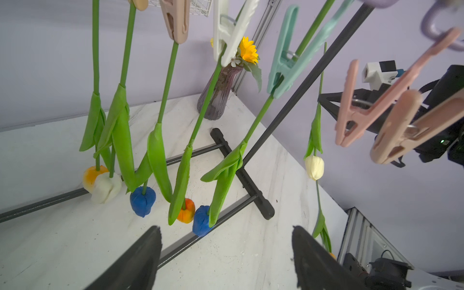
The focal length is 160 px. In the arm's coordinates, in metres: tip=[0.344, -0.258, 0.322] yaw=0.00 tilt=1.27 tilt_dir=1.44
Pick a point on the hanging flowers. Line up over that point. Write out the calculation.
Hanging flowers: pixel (155, 151)
Going straight down, the gripper lands at: (165, 287)
Gap right in the picture ≈ -0.068 m
Gap up in the picture ≈ 0.112 m
Picture right, in the arm's axes = (cos(yaw), sin(yaw)) = (cos(0.00), sin(0.00)) = (1.000, 0.000)
Picture up, in the arm's axes = (-sin(yaw), cos(yaw)) = (0.000, 1.000)
Move = gap right × picture right + gap up × picture up = -0.068 × (1.000, 0.000) + 0.112 × (0.000, 1.000) = (-0.068, 0.112) m
Target = tip + move = (0.344, -0.258) + (-0.068, 0.112) = (0.276, -0.146) m
Distance to move = √((-0.068)² + 0.112²) = 0.131 m
Already lined up (within 0.02 m)? 0.131 ≥ 0.02, so no
